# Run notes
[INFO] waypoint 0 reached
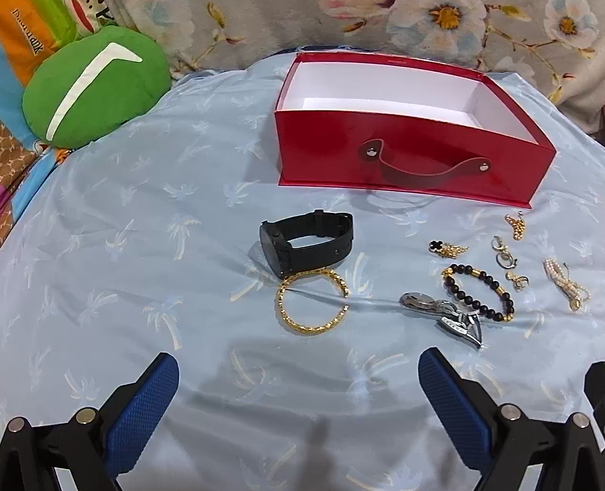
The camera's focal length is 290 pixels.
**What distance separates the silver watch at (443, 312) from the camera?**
~217mm.

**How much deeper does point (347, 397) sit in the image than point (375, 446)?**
~25mm.

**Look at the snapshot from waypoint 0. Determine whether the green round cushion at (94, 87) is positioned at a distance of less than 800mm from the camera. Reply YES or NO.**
YES.

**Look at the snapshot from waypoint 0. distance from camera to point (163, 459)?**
~155mm.

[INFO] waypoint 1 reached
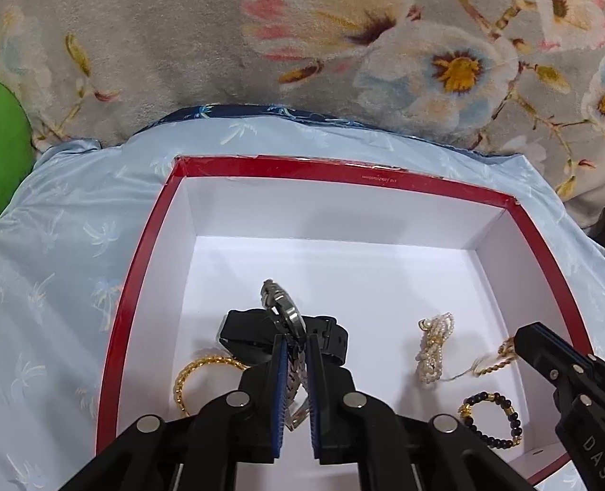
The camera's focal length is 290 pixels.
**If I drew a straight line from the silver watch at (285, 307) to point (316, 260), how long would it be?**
~144mm.

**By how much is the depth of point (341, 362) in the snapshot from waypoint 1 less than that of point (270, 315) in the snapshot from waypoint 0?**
40mm.

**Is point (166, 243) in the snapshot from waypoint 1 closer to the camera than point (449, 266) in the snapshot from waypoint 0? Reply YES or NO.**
YES.

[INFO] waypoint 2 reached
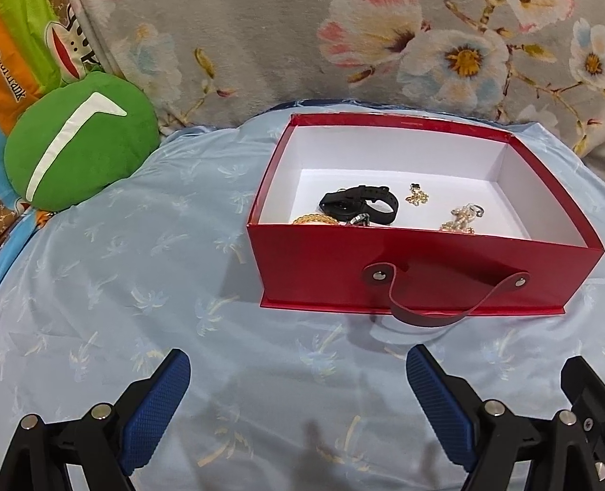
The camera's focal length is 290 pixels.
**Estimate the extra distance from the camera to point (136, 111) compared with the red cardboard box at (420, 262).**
~309mm.

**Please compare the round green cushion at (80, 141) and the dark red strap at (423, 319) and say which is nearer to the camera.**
The dark red strap.

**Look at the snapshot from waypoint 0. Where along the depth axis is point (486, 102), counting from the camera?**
~385mm.

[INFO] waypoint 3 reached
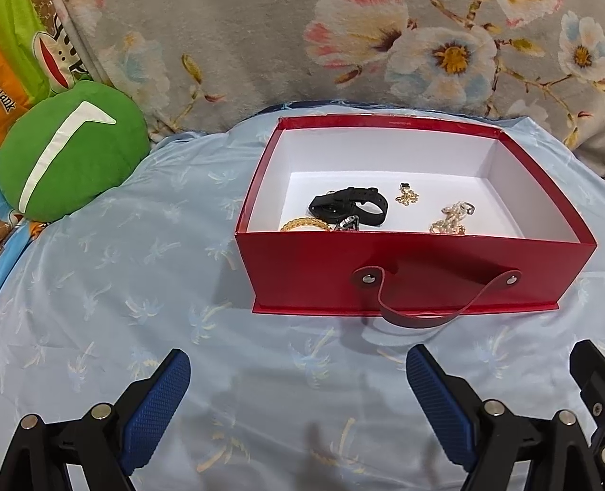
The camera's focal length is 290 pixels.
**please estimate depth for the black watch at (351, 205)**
~334mm.

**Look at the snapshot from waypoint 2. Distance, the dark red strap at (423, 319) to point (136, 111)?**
~647mm.

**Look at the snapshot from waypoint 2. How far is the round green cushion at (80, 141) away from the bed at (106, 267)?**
~327mm.

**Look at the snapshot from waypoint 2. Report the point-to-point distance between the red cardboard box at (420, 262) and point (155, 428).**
~193mm.

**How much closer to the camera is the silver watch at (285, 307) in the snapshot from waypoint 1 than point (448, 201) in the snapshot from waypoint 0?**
175mm.

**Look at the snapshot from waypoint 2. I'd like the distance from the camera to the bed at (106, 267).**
~316mm.

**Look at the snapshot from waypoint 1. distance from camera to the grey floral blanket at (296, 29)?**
~258mm.

